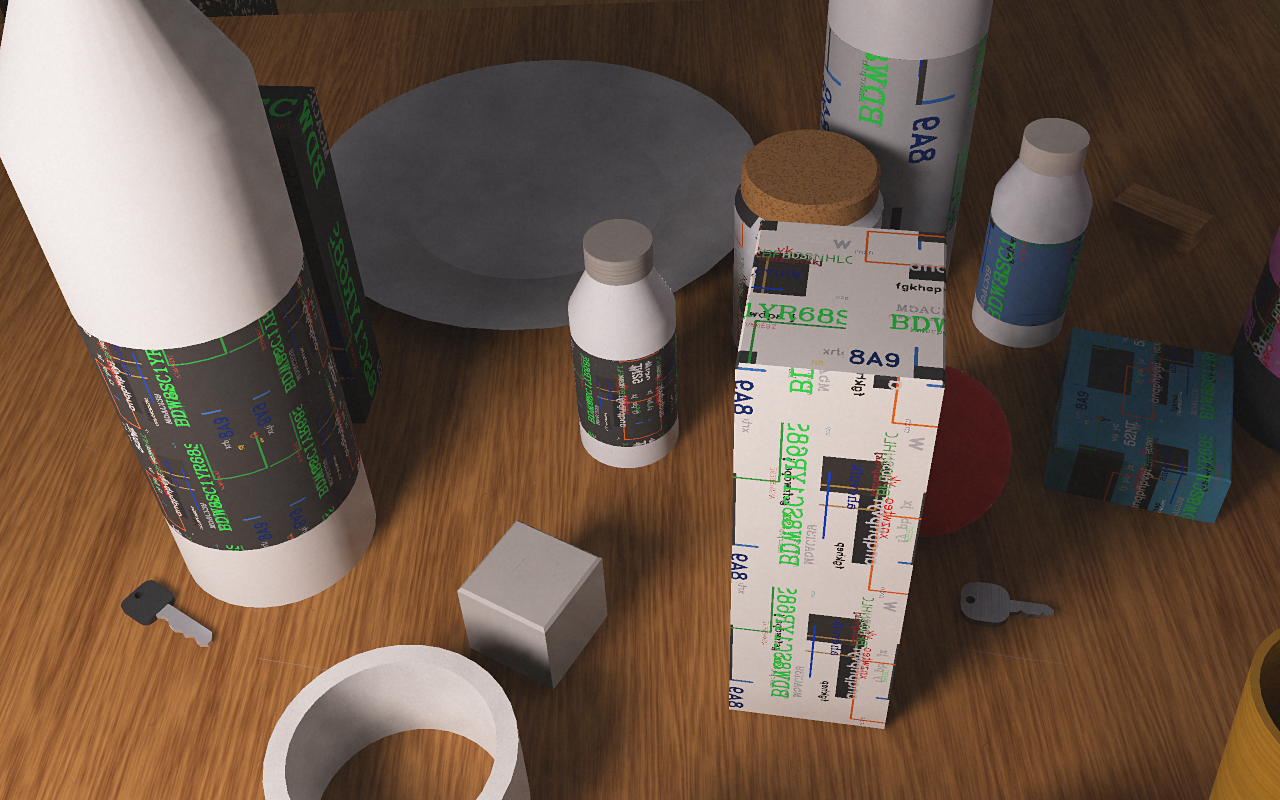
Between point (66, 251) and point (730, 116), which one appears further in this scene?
point (730, 116)

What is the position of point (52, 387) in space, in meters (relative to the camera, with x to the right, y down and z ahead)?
(-0.308, -0.007, 0.683)

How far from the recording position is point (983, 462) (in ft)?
1.793

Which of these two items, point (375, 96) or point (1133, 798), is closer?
point (1133, 798)

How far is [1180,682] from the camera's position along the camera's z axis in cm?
53.3

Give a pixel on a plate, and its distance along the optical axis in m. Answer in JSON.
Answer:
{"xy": [527, 186], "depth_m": 0.788}

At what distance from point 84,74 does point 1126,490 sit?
458mm

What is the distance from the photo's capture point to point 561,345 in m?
0.692

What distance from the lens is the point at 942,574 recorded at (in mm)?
576

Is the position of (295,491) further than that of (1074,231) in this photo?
No

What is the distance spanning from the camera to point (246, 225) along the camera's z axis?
45.5cm

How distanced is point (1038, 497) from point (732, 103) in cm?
36.5

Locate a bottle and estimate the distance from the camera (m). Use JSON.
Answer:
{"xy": [624, 348], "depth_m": 0.573}

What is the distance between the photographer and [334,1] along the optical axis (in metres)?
2.668

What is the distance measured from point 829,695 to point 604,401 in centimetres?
17.0

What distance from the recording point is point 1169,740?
0.514m

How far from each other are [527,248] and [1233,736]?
17.77 inches

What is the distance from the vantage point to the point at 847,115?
2.077 ft

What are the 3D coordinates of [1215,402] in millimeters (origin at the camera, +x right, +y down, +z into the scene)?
(266, 1, 603)
